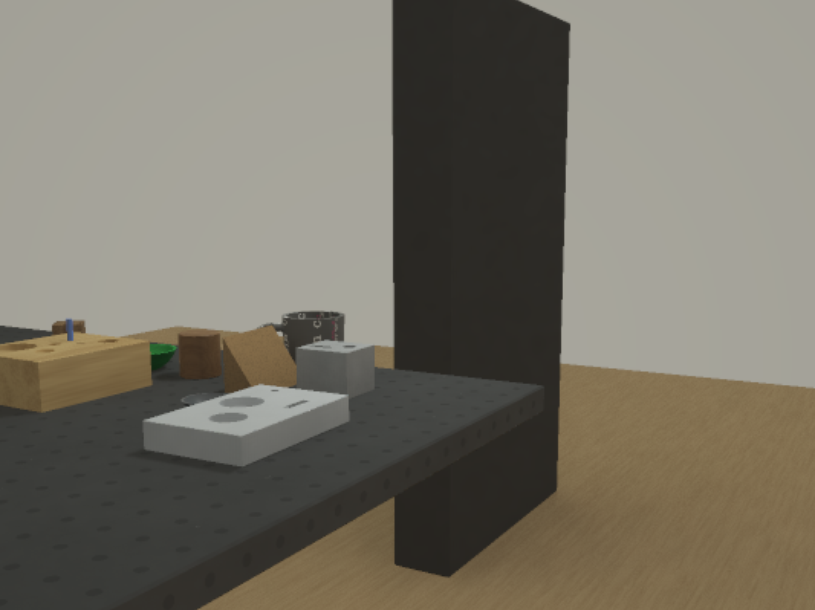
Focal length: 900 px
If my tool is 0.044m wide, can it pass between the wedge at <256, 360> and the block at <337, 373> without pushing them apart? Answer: no
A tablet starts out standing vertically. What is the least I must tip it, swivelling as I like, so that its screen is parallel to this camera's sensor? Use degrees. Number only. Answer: 7
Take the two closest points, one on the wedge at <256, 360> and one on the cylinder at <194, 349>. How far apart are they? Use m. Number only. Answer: 0.061
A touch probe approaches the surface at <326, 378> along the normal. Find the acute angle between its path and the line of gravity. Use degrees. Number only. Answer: 90
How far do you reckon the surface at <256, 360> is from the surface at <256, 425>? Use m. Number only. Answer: 0.241
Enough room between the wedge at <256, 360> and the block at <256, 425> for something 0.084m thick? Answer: no
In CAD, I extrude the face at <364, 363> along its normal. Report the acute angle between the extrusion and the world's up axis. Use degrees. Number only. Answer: 90
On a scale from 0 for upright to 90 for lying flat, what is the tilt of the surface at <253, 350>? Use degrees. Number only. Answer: 34
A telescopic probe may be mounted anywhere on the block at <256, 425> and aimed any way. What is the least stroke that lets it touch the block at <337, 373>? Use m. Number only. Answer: 0.073
